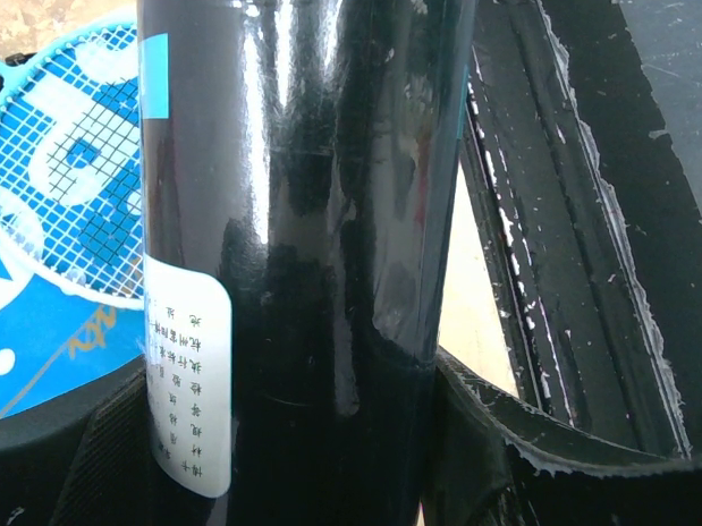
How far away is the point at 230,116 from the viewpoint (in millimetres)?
73

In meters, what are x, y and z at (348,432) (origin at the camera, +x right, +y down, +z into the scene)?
(0.000, 0.030, 0.087)

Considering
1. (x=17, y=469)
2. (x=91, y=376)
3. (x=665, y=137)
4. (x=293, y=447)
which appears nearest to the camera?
(x=17, y=469)

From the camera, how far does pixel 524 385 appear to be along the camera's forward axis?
0.274 metres

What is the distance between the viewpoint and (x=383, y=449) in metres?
0.091

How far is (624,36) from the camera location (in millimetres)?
331

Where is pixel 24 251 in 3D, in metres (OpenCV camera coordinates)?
(-0.210, -0.008, 0.303)

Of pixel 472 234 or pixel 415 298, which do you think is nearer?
pixel 415 298

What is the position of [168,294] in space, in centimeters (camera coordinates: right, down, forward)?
(-3.2, 0.5, 8.4)

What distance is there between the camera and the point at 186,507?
93 millimetres

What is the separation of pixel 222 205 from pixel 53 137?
0.325 meters

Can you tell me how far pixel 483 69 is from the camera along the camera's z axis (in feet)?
1.105

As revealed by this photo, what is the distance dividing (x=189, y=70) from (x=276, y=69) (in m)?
0.014

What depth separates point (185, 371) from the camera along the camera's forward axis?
0.282 feet

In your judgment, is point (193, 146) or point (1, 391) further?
point (1, 391)

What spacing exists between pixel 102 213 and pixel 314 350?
0.917 ft

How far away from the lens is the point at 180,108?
0.076m

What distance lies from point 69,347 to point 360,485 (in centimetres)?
26.2

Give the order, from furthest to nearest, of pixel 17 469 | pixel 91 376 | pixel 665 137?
pixel 665 137
pixel 91 376
pixel 17 469

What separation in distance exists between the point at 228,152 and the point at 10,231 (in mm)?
311

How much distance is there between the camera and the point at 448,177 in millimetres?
88

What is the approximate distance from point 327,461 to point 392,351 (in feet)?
0.076

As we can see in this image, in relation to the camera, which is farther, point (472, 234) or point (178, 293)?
point (472, 234)
